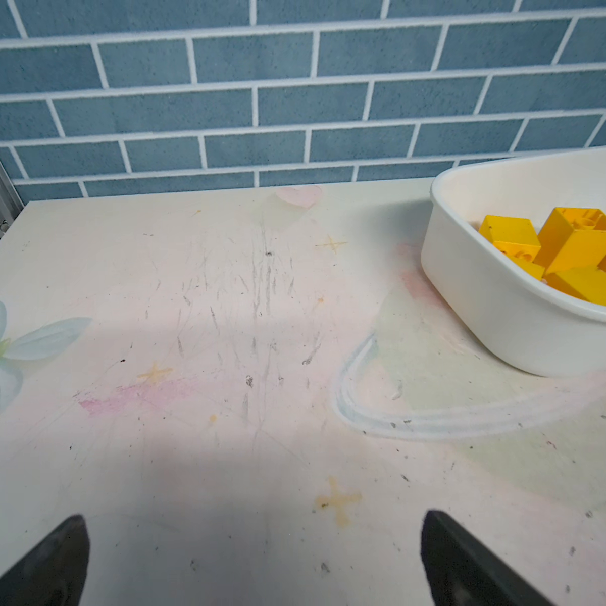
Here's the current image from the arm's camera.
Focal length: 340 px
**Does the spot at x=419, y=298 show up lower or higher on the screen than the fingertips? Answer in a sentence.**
In the picture, the spot at x=419, y=298 appears higher than the fingertips.

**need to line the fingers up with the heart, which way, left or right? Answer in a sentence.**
To reach the heart, the hand has to go right.

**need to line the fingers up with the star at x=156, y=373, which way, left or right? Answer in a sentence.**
To reach the star at x=156, y=373, the hand has to go left.

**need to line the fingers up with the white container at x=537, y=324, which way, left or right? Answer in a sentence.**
To reach the white container, the hand has to go right.

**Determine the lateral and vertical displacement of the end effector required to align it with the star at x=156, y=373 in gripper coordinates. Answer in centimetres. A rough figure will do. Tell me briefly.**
It's 7 centimeters left and 4 centimeters down.

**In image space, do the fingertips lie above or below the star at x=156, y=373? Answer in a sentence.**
In the shot, the fingertips are below the star at x=156, y=373.

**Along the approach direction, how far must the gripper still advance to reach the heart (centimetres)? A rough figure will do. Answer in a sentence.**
The axial distance from the jaws to the heart is 35 centimeters.

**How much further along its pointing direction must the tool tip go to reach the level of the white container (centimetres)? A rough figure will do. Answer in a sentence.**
Counting only the direction the gripper points, the white container is ahead of the jaw tips by 11 centimeters.

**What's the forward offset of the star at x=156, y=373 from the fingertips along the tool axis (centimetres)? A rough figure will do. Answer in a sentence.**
Along the gripper's pointing direction, the star at x=156, y=373 lies ahead of the fingertips by 14 centimeters.

